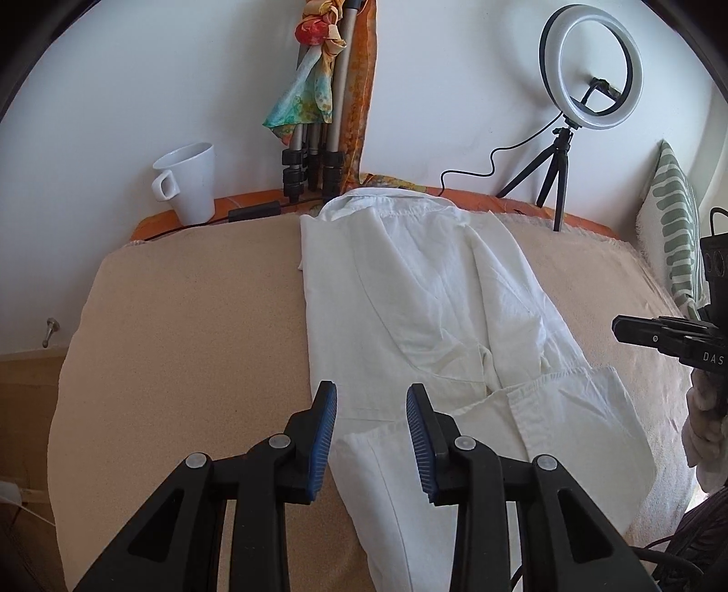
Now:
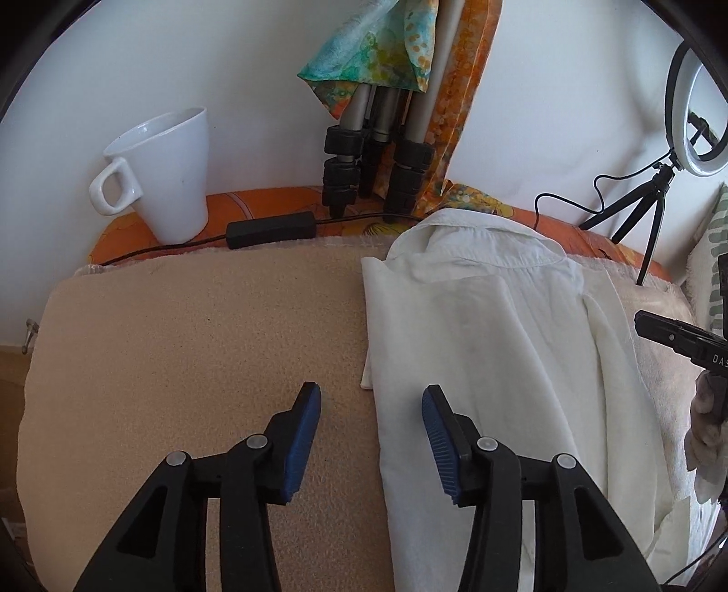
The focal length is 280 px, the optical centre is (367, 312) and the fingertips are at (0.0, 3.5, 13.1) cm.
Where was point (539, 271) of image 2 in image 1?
[424, 215]
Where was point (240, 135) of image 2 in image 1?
[233, 158]
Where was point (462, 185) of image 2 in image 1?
[380, 175]
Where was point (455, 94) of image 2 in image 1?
[355, 118]
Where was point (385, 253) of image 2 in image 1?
[317, 214]
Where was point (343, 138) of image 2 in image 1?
[291, 155]
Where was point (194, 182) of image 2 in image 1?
[207, 187]
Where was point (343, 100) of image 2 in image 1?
[288, 134]
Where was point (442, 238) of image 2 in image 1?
[353, 202]
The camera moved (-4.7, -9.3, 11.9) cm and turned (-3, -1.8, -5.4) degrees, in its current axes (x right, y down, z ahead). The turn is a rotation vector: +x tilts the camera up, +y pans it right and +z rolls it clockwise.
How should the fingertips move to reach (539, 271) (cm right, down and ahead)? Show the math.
Match in image 1: (424, 215)
Lens distortion: too large to triangulate
Depth ≈ 19.2 cm
Right of the camera ≈ 13.8 cm
Down from the camera ≈ -3.3 cm
Offset = (right, down, depth) − fingertips = (13.8, -3.3, 19.2) − (0.0, 3.5, 13.1) = (13.8, -6.8, 6.1) cm
Between the fingers? no
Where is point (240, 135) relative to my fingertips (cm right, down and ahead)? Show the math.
Match in image 1: (233, 158)
Lens distortion: too large to triangulate
Depth ≈ 18.4 cm
Right of the camera ≈ -10.7 cm
Down from the camera ≈ -15.1 cm
Offset = (right, down, depth) − fingertips = (-10.7, -15.1, 18.4) − (0.0, 3.5, 13.1) = (-10.7, -18.6, 5.3) cm
Between the fingers? no
